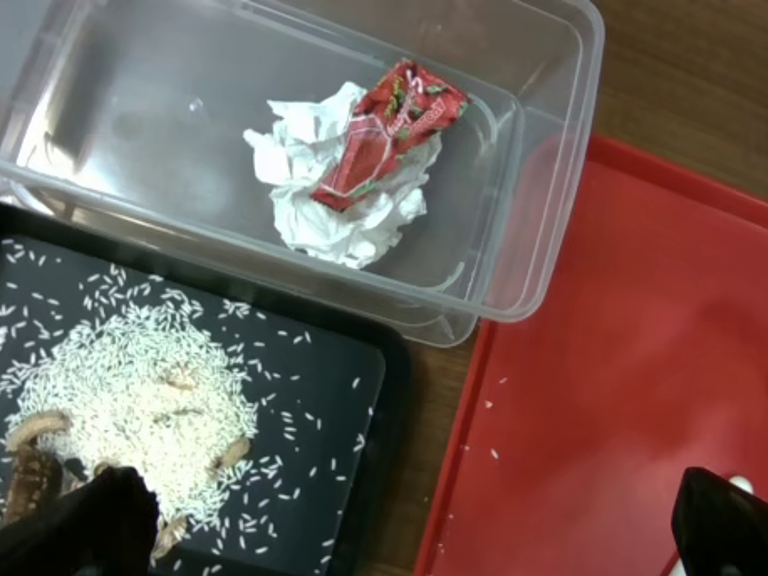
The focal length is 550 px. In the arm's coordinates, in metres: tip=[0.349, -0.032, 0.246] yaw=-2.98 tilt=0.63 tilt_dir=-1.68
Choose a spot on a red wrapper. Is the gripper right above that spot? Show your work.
Red wrapper: at (389, 125)
Where the gripper would land: (336, 416)
Error right in the image ≈ 0.026 m
Error up in the image ≈ 0.179 m
Image right, in the arm's axes = (cos(yaw), sin(yaw)) = (cos(-2.98), sin(-2.98)) = (-0.987, -0.161)
Image up, in the arm's axes = (-sin(yaw), cos(yaw)) = (0.161, -0.987)
Move = error right * image right + error up * image up = 0.026 * (-0.987, -0.161) + 0.179 * (0.161, -0.987) = (0.003, -0.181) m
New position = tip + move = (0.349, -0.032) + (0.003, -0.181) = (0.352, -0.213) m
Distance to move = sqrt(0.003^2 + (-0.181)^2) = 0.181 m
Lined up (within 0.02 m)? 0.181 >= 0.02, so no
